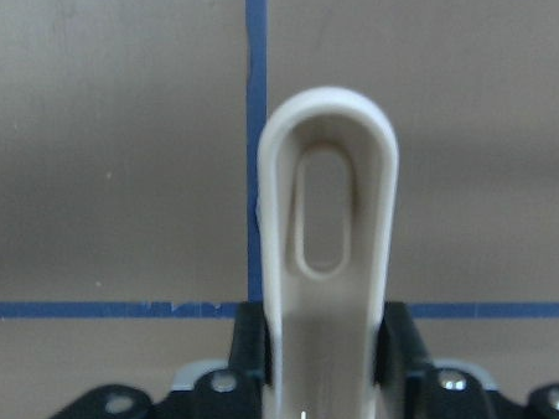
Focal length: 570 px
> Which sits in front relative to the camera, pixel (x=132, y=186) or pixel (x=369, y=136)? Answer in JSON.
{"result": "pixel (x=369, y=136)"}
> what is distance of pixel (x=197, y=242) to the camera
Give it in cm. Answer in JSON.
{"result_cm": 30.2}
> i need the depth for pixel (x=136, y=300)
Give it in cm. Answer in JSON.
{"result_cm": 31.1}
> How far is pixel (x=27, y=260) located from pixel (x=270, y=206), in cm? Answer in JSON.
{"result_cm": 21.5}
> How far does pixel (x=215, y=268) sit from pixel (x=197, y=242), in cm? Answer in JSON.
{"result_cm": 1.7}
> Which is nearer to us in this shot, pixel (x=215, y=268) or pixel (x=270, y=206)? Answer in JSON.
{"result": "pixel (x=270, y=206)"}
